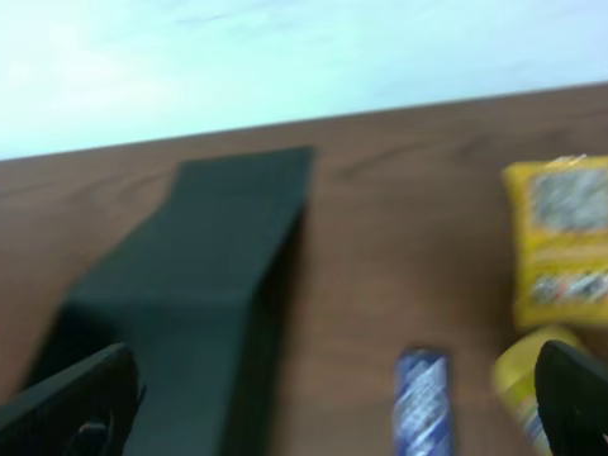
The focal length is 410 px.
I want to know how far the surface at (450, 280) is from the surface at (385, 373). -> Approx. 101 mm
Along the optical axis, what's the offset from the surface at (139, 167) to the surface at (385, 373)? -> Approx. -264 mm
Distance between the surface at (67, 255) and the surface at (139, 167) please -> Approx. 151 mm
